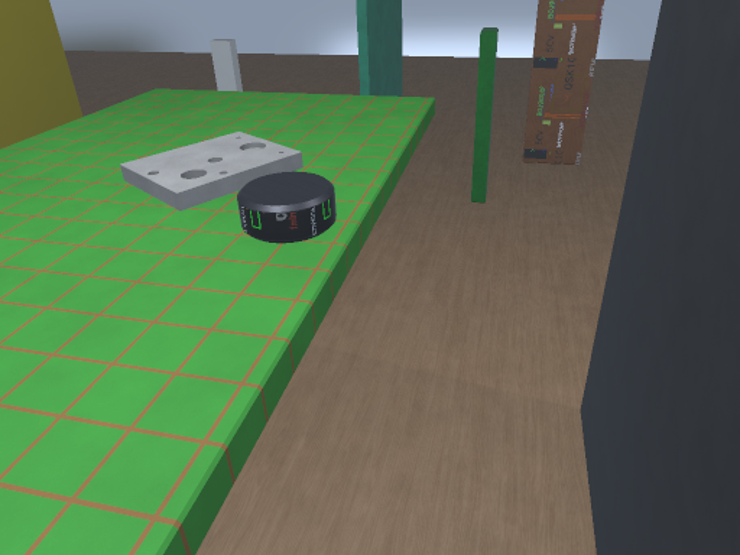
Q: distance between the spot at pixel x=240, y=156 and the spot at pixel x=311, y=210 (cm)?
19.0 cm

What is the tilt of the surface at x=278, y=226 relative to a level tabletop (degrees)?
90 deg

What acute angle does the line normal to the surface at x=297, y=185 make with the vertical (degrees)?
0 deg

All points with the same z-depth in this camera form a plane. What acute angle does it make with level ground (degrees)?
58 deg

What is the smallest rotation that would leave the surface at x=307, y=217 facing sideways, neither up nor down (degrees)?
0 deg

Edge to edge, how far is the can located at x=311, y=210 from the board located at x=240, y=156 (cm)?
5.9 cm

